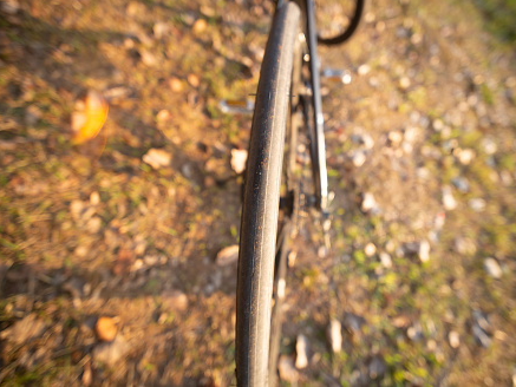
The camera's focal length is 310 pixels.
the dry leaf at (x=89, y=118) width (real) ... 0.05 m
